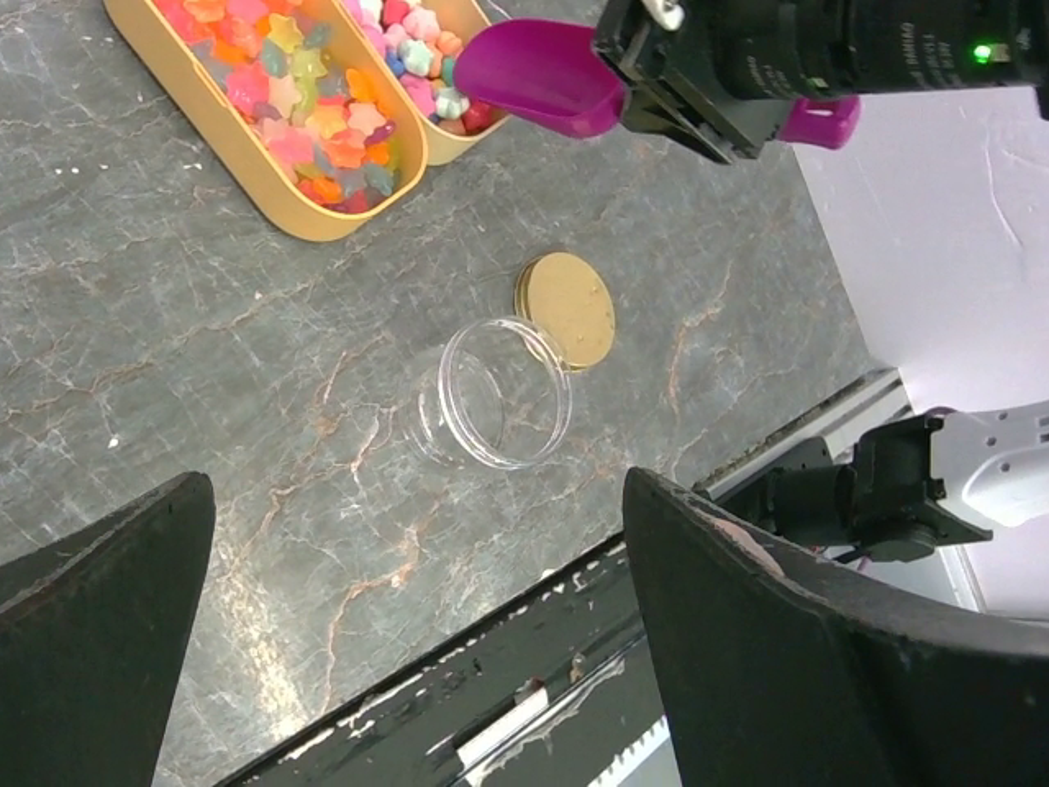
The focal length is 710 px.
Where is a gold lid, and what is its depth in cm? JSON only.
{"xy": [559, 287], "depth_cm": 48.6}
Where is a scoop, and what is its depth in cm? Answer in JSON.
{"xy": [531, 69], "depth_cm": 40.7}
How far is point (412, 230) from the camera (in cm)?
43.9
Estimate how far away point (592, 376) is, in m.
0.501
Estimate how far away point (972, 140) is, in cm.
64.8
